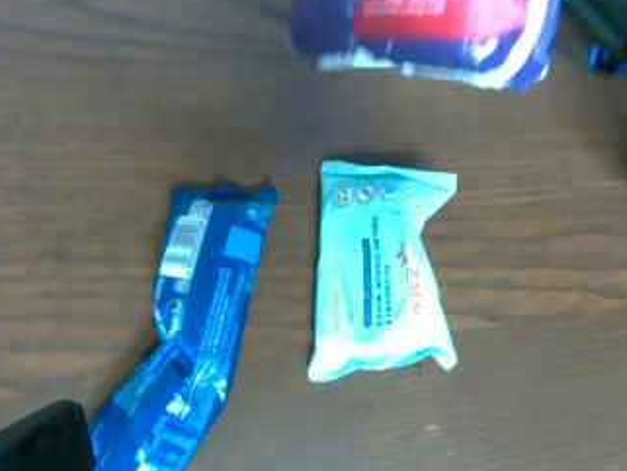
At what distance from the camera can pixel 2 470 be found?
0.081 metres

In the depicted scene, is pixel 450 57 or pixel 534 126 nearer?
pixel 450 57

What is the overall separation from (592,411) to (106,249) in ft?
1.007

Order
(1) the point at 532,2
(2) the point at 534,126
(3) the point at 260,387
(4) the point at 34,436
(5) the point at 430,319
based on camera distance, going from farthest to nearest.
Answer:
(2) the point at 534,126 > (3) the point at 260,387 > (5) the point at 430,319 > (1) the point at 532,2 > (4) the point at 34,436

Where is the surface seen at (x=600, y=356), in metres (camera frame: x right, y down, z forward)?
(0.185, 0.078, 0.391)

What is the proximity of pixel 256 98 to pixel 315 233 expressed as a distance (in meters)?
0.097

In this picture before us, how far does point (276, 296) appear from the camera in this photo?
0.378 m

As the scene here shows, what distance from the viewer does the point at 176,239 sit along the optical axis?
0.348 metres

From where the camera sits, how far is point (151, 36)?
0.417 meters

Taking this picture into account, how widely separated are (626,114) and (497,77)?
275mm

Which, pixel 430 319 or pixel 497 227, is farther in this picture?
pixel 497 227

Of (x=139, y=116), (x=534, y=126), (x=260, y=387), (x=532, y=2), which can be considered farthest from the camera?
(x=534, y=126)

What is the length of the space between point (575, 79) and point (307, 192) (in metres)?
0.223

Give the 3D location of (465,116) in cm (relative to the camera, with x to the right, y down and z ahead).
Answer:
(10.6, -8.3, 42.9)

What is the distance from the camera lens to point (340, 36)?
260 mm

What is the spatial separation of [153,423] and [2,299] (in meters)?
0.112

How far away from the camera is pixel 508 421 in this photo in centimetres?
37.2

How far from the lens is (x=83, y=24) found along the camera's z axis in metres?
0.413

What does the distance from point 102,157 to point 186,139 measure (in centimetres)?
4.9

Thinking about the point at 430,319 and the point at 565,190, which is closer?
the point at 430,319

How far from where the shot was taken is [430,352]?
338mm

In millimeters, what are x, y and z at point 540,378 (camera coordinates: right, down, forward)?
(141, 88, 382)

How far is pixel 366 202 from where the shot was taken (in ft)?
1.191
